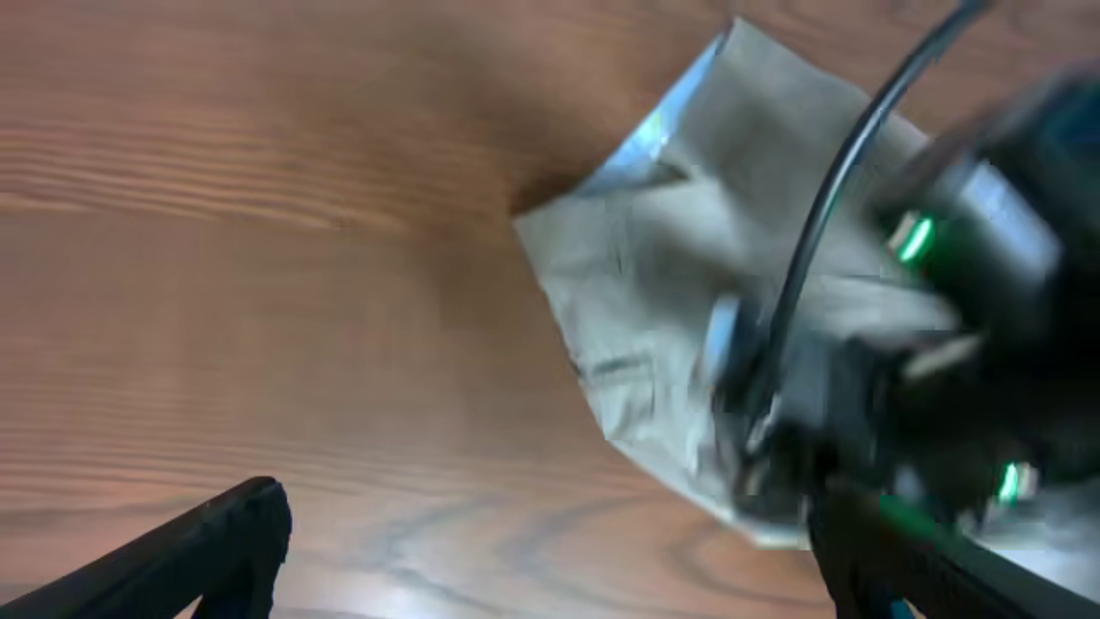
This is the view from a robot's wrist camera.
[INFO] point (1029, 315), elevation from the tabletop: 25.1 cm.
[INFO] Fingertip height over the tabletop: 29.6 cm.
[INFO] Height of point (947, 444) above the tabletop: 20.9 cm.
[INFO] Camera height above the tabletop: 39.5 cm.
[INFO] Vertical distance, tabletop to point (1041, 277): 26.0 cm.
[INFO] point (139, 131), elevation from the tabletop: 0.0 cm.
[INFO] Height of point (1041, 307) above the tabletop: 25.5 cm.
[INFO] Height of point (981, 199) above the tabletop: 26.4 cm.
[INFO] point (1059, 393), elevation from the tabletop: 24.3 cm.
